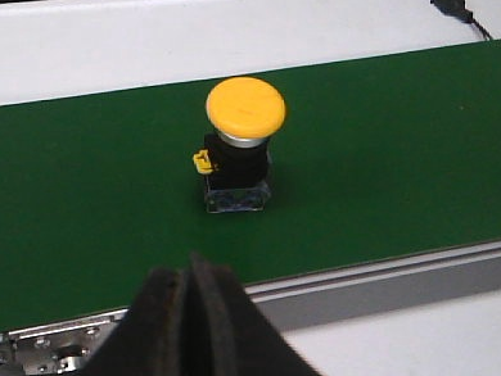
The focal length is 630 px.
Operator: Before the grasp: does the yellow button fit within a 5 cm grip aperture? Reply YES or NO.
Robot: YES
Operator: So how far away from us is the yellow button in this picture?
Robot: 29.0 cm
Operator: Could you estimate how far the green conveyor belt is from the camera?
Robot: 34.3 cm
